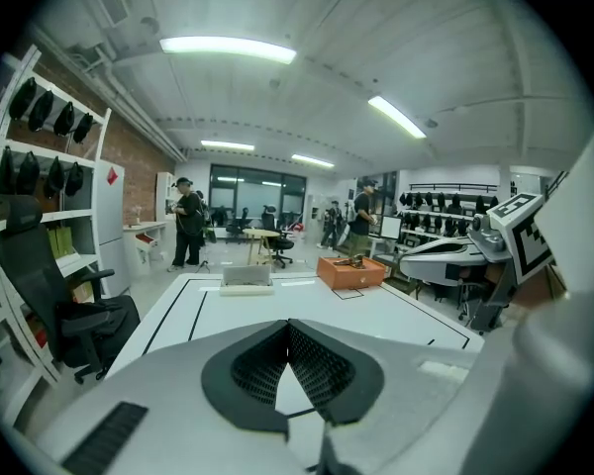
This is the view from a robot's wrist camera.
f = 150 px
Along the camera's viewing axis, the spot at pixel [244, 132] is two hundred seventy-seven centimetres out.
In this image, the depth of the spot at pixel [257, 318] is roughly thirty-two centimetres.
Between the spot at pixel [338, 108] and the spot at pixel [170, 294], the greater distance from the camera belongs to the spot at pixel [338, 108].
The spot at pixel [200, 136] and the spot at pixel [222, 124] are ninety-seven centimetres apart.
